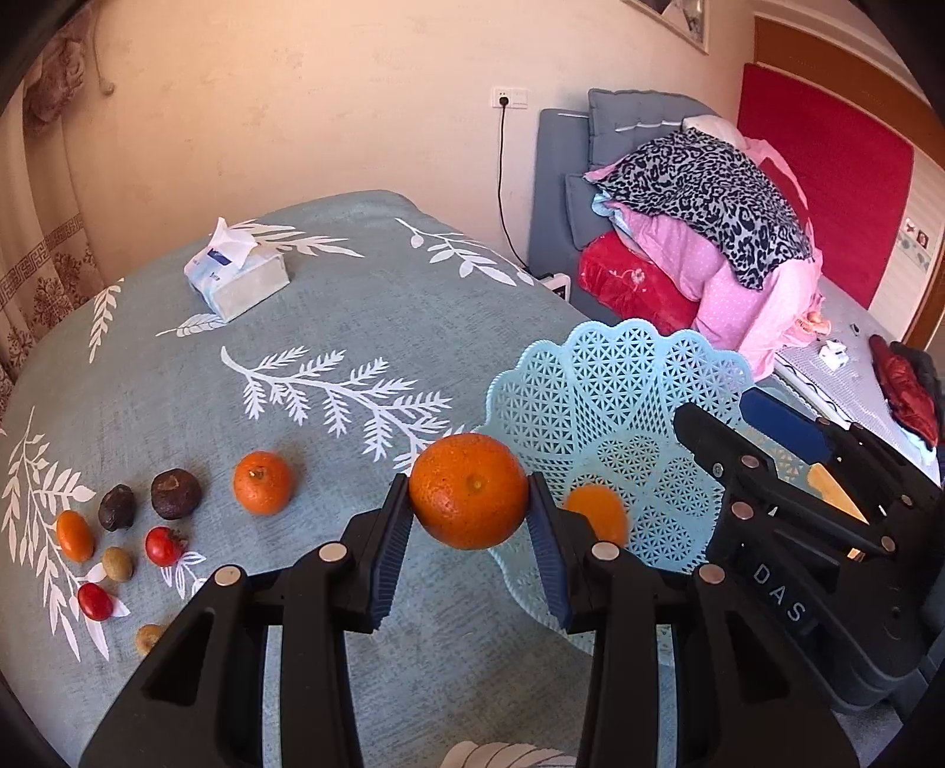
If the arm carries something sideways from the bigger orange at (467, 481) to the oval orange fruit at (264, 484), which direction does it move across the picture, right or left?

left

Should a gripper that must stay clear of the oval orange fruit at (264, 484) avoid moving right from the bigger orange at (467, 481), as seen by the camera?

no

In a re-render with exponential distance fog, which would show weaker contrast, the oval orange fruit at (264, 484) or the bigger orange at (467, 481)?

the oval orange fruit

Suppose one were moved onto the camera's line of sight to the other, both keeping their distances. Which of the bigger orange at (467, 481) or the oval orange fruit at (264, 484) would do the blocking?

the bigger orange

